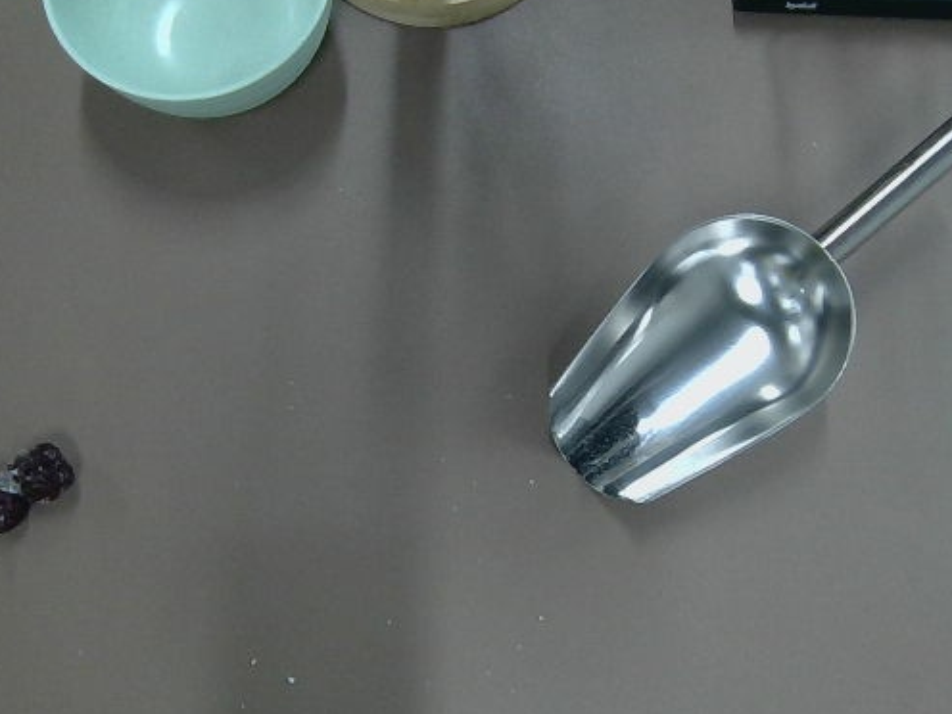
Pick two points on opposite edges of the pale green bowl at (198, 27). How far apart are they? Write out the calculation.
True size: about 12.3 cm
Edge pixels: (52, 28), (325, 28)
Size in pixels = 325 - 52 = 273 px
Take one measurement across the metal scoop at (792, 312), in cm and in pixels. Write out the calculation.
True size: about 8.8 cm
Edge pixels: (726, 217), (837, 376)
Size in pixels = sqrt((837 - 726)^2 + (376 - 217)^2) = 194 px
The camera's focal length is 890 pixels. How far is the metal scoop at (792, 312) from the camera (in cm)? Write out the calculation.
Distance from the camera = focal length * true size / size in pixels = 890 * 8.8 / 194 = 40.4 cm
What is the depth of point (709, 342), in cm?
41.0
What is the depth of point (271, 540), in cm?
41.9
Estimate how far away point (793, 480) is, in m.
0.425
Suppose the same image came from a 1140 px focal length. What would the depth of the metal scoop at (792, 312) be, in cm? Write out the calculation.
Distance from the camera = focal length * true size / size in pixels = 1140 * 8.8 / 194 = 51.7 cm
